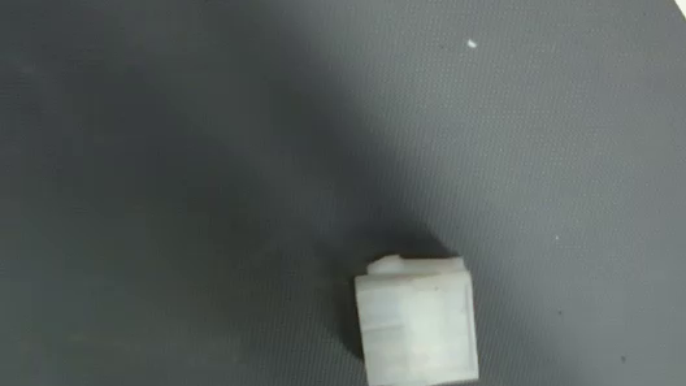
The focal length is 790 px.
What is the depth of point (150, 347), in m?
0.17
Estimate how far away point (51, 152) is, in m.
0.15
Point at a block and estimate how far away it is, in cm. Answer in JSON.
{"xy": [419, 322], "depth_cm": 16.3}
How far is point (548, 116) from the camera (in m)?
0.16
